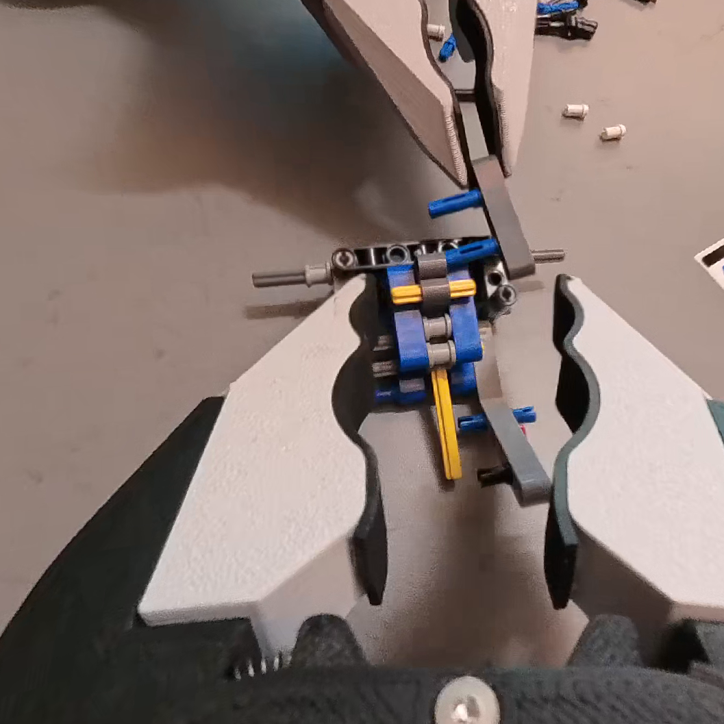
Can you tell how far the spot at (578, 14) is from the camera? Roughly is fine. It's 26 centimeters away.
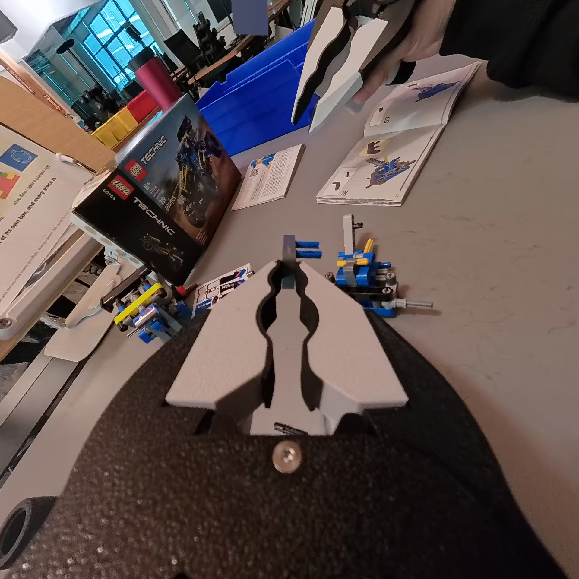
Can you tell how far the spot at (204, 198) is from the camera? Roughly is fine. It's 37 centimeters away.
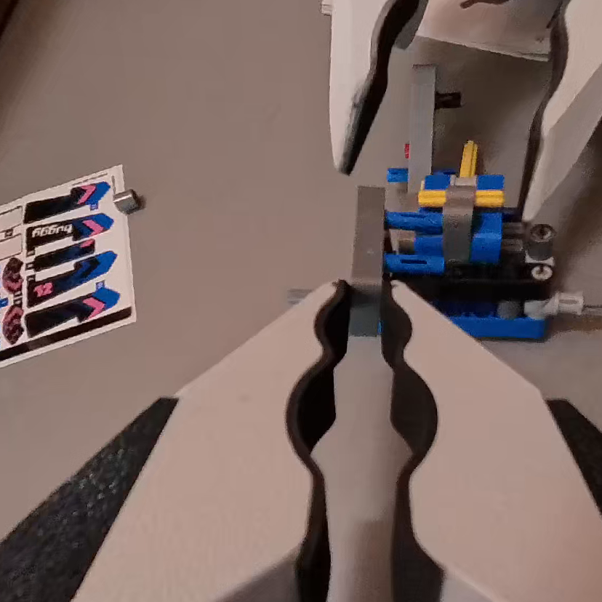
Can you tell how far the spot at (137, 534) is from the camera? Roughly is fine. It's 7 centimeters away.
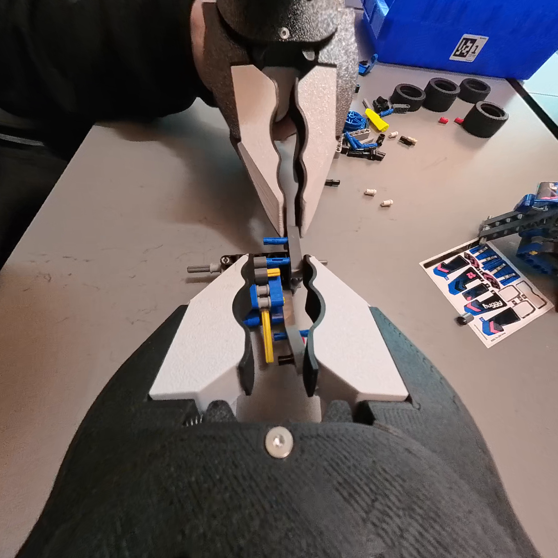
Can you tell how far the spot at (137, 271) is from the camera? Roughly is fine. It's 18 centimeters away.
